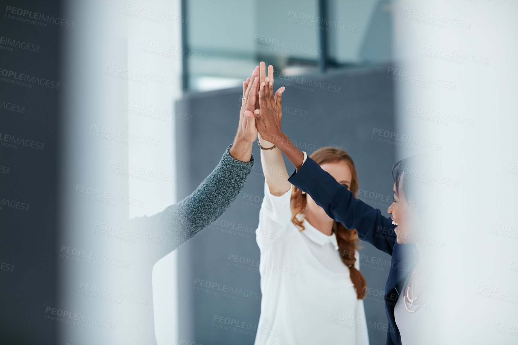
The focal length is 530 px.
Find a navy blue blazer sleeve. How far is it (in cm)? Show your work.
Position in the image: (345, 205)
Opposite edges: (299, 169), (394, 244)
Size in the image = √((394 - 299)² + (244 - 169)²) = 121 px
Actual size ≈ 30.5 cm
Depth = focal length × actual size / size in the image = 530 × 30.5 / 121 = 133.6 cm
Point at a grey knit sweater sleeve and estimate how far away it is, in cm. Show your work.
Position in the image: (195, 207)
Opposite edges: (148, 250), (253, 159)
Size in the image = √((253 - 148)² + (250 - 159)²) = 139 px
Actual size ≈ 34.6 cm
Depth = focal length × actual size / size in the image = 530 × 34.6 / 139 = 131.9 cm
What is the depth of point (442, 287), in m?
1.013
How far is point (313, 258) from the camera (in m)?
1.627
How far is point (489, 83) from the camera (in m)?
1.009
